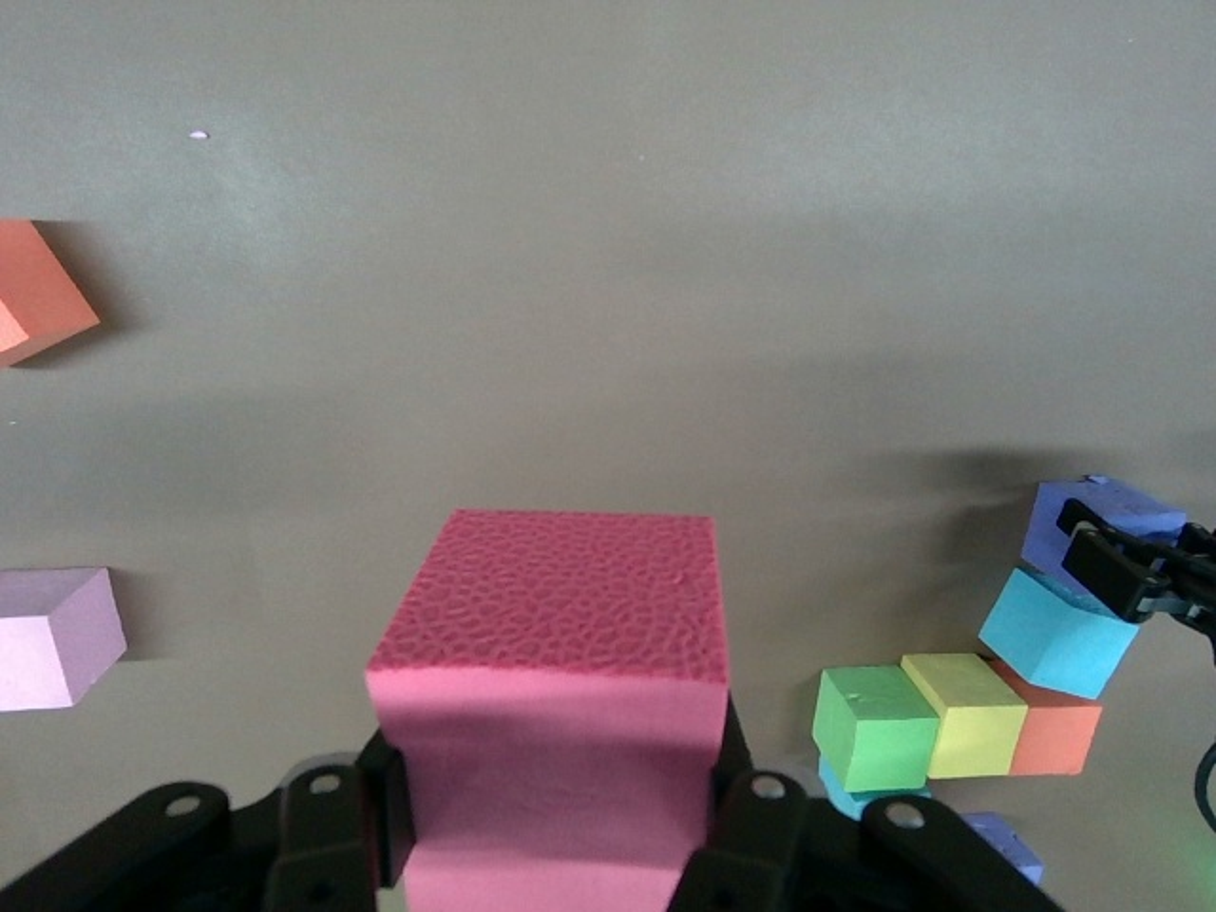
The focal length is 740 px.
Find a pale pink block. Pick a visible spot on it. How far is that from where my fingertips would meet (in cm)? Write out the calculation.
Where the fingertips would meet: pixel (567, 742), depth ≈ 16.4 cm
Pale pink block: pixel (61, 627), depth ≈ 40.7 cm
Ahead = object depth - fingertip depth = 40.7 - 16.4 = 24.3 cm
Right of the fingertips ≈ -29.8 cm
Down from the fingertips ≈ 2.9 cm
Distance = √(ahead² + right² + down²) = √(24.3² + (-29.8)² + 2.9²) = 38.6 cm
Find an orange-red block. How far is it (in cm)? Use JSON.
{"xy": [44, 308], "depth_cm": 36.6}
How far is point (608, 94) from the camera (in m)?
0.400
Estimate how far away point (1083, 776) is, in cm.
61.1
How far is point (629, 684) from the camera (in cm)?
11.5
